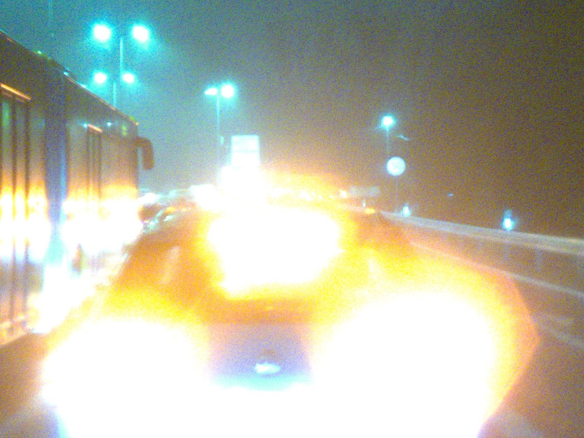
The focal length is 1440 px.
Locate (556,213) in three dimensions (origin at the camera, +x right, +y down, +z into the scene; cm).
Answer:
(888, -19, 4836)

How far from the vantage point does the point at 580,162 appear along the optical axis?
159ft

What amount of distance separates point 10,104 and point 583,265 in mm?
20243

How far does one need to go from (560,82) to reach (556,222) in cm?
888

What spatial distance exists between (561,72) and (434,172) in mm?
23717

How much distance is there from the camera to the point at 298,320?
5452 mm

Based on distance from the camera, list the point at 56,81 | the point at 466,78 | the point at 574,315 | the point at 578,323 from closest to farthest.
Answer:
1. the point at 56,81
2. the point at 578,323
3. the point at 574,315
4. the point at 466,78

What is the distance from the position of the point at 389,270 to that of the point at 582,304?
1575 cm

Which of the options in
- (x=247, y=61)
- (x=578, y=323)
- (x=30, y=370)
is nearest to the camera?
(x=247, y=61)

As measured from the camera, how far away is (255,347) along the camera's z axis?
544 centimetres

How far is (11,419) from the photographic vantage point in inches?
387

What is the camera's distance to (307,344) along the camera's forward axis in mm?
5417

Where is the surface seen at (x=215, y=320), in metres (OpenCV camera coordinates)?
(-0.30, 0.39, 5.56)

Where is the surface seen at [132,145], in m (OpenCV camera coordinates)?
(-2.36, -1.08, 21.28)

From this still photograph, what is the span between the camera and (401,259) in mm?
5767

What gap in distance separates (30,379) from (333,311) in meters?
6.93

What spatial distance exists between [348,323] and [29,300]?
7.04 metres

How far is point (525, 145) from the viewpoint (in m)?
61.4

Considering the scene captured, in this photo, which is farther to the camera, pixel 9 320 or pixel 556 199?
pixel 556 199

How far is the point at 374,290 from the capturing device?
17.8 feet

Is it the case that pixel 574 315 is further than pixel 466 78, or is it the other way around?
pixel 466 78

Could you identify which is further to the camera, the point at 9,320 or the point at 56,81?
the point at 56,81

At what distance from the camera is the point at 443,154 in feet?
208
